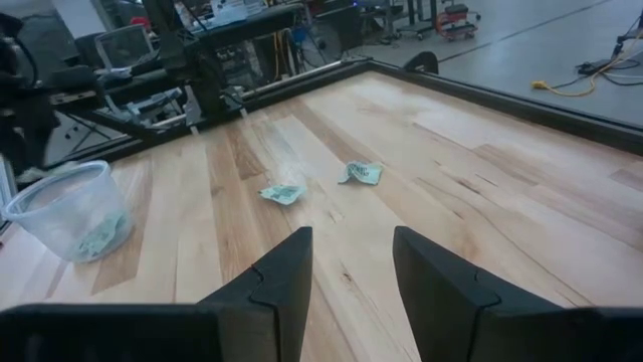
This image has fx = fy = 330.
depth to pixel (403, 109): 54 centimeters
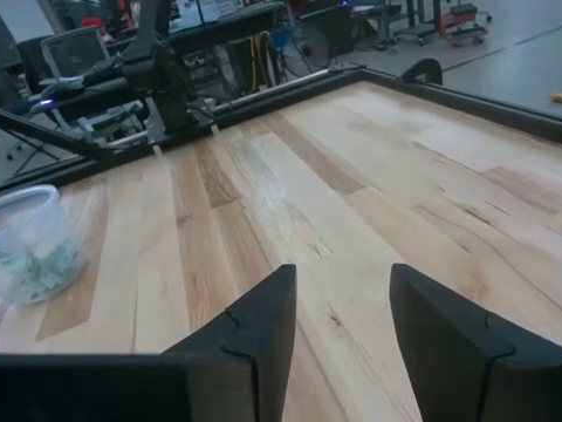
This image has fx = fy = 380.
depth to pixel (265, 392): 7 centimeters
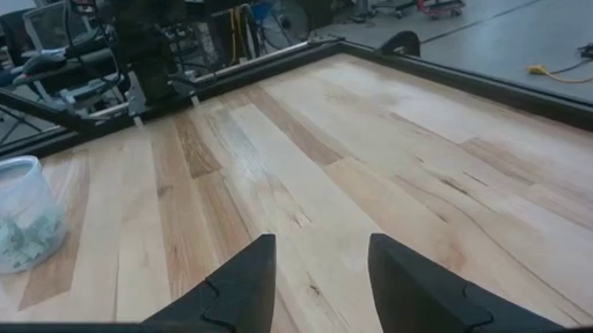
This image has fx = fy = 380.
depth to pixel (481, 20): 371 centimeters
